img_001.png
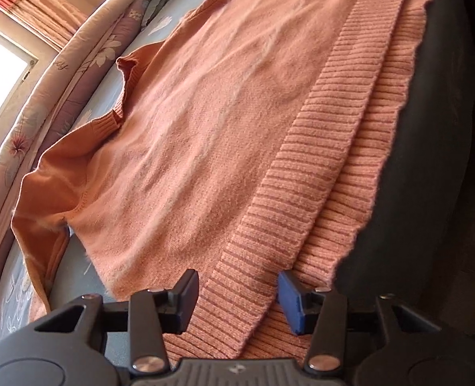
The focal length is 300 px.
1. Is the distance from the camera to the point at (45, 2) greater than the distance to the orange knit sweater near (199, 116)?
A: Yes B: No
A
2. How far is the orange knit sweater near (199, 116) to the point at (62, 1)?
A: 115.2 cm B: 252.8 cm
B
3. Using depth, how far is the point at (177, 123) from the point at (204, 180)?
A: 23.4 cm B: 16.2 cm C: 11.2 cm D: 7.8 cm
C
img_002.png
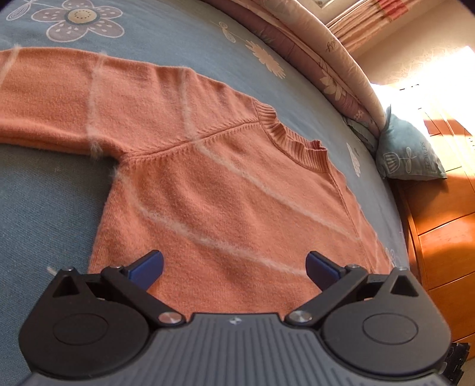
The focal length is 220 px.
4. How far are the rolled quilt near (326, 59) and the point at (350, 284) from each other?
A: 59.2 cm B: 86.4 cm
B
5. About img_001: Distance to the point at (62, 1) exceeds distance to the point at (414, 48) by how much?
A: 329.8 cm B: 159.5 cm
B
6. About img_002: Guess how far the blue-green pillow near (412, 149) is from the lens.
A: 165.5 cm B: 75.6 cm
B
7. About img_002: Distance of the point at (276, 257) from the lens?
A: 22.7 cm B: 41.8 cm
A
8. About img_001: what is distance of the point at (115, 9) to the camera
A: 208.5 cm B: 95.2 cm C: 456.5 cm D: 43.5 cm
B
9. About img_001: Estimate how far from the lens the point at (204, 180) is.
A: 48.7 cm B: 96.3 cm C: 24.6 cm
C
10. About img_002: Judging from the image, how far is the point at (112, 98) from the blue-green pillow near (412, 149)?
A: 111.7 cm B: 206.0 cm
A
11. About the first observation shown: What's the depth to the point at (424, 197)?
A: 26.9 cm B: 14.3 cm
B
